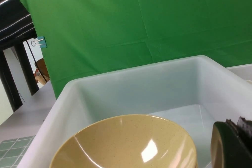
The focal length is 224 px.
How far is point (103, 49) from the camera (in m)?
0.671
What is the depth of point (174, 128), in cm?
41.1
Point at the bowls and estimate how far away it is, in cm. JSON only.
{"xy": [126, 142], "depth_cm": 43.3}
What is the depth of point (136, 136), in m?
0.436
